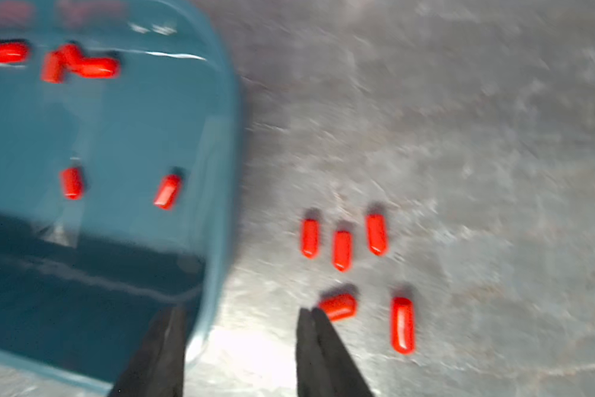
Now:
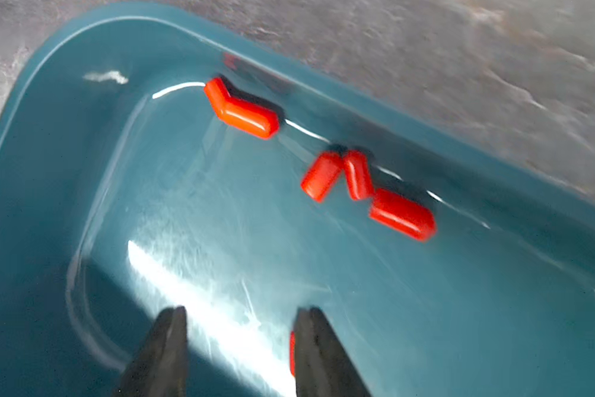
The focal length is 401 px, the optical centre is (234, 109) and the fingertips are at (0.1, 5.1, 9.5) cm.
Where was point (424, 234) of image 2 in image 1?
[114, 72]
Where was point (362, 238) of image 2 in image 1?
[87, 94]
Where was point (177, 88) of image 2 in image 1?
out of view
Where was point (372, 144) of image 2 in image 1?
[71, 33]
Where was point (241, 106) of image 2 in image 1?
[2, 48]
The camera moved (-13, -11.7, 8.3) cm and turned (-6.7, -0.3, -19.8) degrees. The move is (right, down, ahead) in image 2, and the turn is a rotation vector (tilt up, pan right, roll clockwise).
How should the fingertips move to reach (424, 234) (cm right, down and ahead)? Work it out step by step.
Match in image 1: (114, 72)
Lens distortion: small
Without the rotation = (114, 72) rotated by (6.7, 0.3, 19.8) degrees = (142, -14)
Shift in x = 142 - 424 = -282 px
Pixels from centre = 142 - 234 = -92 px
Depth = (focal length * move right - pixels from centre * move ahead) / shift = (401 * (-13) - (-92) * 8.3) / (-282) = (-5213 - (-763.6)) / (-282) = -4449.4 / (-282) = 15.8 cm
Right of the camera: about 7.5 cm
Down from the camera: about 4.6 cm
From the fingertips = (right, down, depth) - fingertips = (7.5, 4.6, 15.8) - (0.1, 5.1, 9.5) = (7.4, -0.5, 6.3) cm
Between the fingers? no
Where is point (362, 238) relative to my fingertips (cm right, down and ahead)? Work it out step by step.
Match in image 1: (87, 94)
Lens distortion: small
Without the rotation = (87, 94) rotated by (6.7, 0.3, 19.8) degrees = (109, -2)
Shift in x = 109 - 362 = -253 px
Pixels from centre = 109 - 234 = -125 px
Depth = (focal length * move right - pixels from centre * move ahead) / shift = (401 * (-13) - (-125) * 8.3) / (-253) = (-5213 - (-1037.5)) / (-253) = -4175.5 / (-253) = 16.5 cm
Right of the camera: about 5.3 cm
Down from the camera: about 5.0 cm
From the fingertips = (right, down, depth) - fingertips = (5.3, 5.0, 16.5) - (0.1, 5.1, 9.5) = (5.2, -0.1, 7.0) cm
Between the fingers? no
